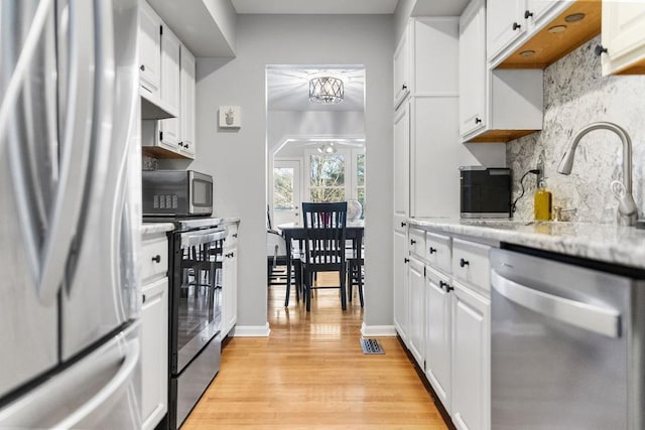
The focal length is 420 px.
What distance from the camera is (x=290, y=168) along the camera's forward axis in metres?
7.93

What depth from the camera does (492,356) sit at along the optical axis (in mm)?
1279

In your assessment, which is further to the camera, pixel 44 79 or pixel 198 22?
pixel 198 22

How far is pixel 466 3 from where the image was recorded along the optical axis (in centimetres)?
251

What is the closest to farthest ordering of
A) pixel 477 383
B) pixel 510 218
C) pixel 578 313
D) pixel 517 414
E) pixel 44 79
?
pixel 44 79 < pixel 578 313 < pixel 517 414 < pixel 477 383 < pixel 510 218

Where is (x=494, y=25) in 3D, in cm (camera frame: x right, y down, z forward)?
(87, -96, 210)

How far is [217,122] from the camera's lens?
327 centimetres

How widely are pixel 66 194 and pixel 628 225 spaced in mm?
1660

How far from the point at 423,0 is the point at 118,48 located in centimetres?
216

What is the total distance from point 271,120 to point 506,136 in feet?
15.7

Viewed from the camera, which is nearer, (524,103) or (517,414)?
(517,414)

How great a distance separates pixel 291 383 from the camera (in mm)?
2373

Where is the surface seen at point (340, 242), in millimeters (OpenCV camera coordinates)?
(170, 262, 4008)

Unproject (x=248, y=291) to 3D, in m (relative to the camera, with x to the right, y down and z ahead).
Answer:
(-0.58, 0.60, 3.27)

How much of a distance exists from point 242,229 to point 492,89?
79.2 inches

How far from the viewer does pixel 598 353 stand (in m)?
0.76

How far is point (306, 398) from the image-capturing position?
2.19m

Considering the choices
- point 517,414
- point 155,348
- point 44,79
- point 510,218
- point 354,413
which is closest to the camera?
point 44,79

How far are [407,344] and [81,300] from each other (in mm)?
2293

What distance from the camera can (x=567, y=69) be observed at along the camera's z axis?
198 cm

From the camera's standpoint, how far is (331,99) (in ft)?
15.6

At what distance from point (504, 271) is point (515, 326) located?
149 millimetres

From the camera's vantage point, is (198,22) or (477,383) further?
(198,22)
